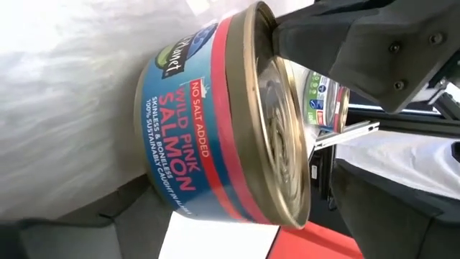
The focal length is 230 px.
Query: Which way must you shift to be aligned with the can near (218,117): left or right?
Result: left
Query: How much up-down offset separates the can near (218,117) from the TCP's approach line in the tool frame? (Unit: cm) Just the number. Count up as positive.
Result: 3.5
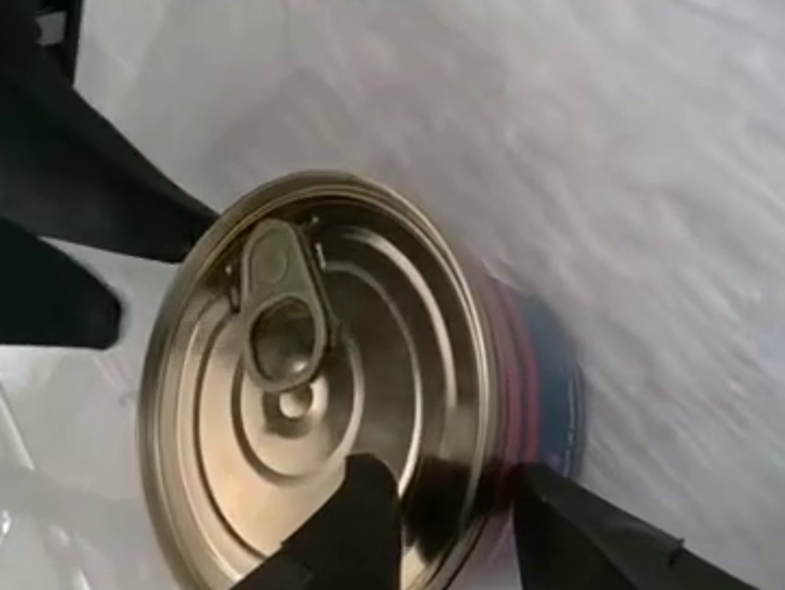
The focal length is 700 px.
Query: Which way must you shift to be aligned with the can near (345,343): left or right?
Result: left
Query: How much up-down offset separates the can near (345,343) from the TCP's approach line in the tool frame? (Unit: cm) Just the number. Use signs: + is up.
Result: 1.6
